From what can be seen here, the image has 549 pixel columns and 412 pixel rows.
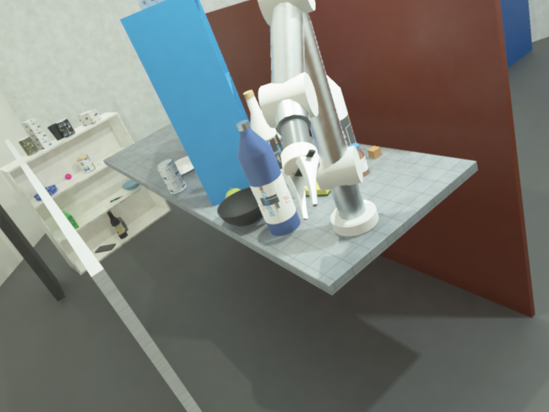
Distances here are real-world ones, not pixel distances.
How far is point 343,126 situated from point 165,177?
708mm

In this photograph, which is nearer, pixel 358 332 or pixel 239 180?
pixel 239 180

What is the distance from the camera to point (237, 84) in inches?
87.41

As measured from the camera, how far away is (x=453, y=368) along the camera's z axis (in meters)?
1.45

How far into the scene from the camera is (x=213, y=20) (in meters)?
2.06

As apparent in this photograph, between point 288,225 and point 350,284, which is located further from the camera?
point 350,284

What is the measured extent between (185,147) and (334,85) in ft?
1.59

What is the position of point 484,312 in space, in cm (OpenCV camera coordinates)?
(75.0, 37.9, 159.5)

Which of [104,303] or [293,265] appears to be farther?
[104,303]

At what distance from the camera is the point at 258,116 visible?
1.36 meters

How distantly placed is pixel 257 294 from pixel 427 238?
0.84 metres

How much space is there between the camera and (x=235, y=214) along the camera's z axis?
133.6 centimetres

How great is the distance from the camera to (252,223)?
1260mm

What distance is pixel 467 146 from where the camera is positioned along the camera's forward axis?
4.329ft

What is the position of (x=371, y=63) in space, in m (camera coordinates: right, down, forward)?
(0.315, -0.462, 1.433)

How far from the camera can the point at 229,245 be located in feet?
8.56

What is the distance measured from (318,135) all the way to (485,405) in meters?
0.98

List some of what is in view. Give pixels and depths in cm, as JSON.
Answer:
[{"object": "bowl", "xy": [239, 207], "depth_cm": 135.1}, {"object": "can", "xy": [172, 177], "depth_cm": 164.1}, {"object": "cube", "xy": [374, 152], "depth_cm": 133.6}, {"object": "bottle", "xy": [266, 181], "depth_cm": 109.1}]
